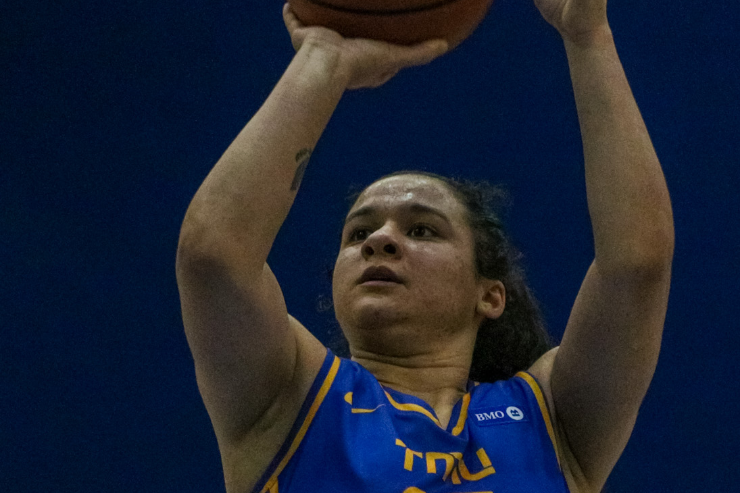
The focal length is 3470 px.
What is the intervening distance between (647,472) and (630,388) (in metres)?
6.98

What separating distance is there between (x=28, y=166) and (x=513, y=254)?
7.62 m

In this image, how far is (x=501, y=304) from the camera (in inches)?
212

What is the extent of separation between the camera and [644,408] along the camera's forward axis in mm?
11814

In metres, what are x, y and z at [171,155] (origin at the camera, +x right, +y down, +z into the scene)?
(-0.73, -0.33, 12.79)

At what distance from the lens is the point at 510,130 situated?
40.1 ft

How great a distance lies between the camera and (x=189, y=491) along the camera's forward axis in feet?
41.2

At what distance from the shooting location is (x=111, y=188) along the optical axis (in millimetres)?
12894

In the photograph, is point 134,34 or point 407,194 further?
point 134,34

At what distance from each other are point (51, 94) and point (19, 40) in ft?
0.90

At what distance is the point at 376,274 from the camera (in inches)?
195

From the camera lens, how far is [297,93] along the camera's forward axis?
4.57 metres

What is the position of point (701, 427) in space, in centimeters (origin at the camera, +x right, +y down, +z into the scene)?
(112, 61, 1169)

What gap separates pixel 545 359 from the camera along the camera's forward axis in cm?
515

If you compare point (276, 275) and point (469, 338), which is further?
point (276, 275)

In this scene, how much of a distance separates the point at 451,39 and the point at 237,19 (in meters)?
7.61

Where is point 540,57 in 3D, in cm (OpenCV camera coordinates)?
(60, -67, 1221)

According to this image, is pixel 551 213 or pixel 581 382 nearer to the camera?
pixel 581 382

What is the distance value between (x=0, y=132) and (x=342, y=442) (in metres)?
8.75

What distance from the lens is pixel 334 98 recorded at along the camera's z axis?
4.68 metres

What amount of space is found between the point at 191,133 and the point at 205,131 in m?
0.06
